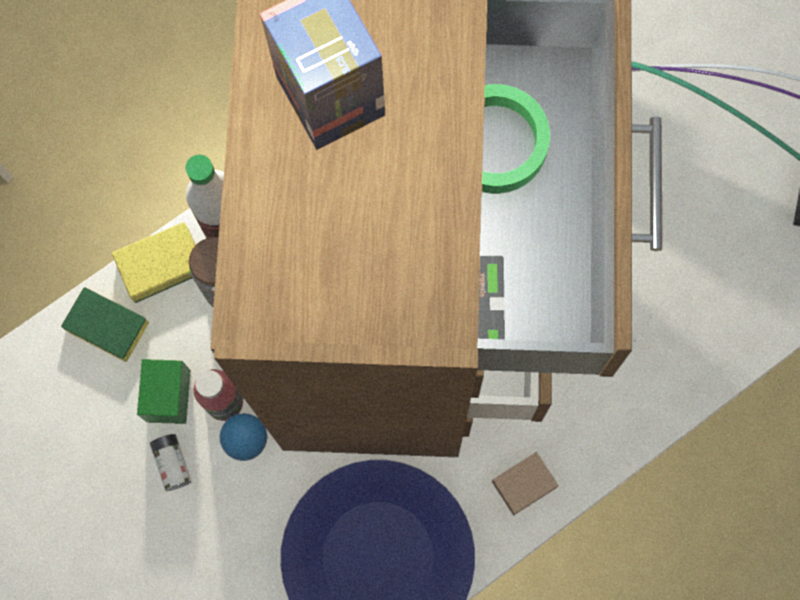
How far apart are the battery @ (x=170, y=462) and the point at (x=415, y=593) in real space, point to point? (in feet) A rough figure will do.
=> 1 ft
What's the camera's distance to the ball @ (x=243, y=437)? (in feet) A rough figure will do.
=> 5 ft
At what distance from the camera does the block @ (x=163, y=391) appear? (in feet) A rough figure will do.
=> 5 ft
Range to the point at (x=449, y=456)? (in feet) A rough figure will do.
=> 5 ft
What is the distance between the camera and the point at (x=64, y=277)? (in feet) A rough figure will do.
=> 8 ft
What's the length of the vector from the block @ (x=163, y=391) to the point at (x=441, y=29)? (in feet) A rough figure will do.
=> 2 ft
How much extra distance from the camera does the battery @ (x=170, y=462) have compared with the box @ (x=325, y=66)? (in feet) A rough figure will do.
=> 2 ft
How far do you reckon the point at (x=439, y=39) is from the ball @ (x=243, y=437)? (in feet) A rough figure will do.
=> 2 ft
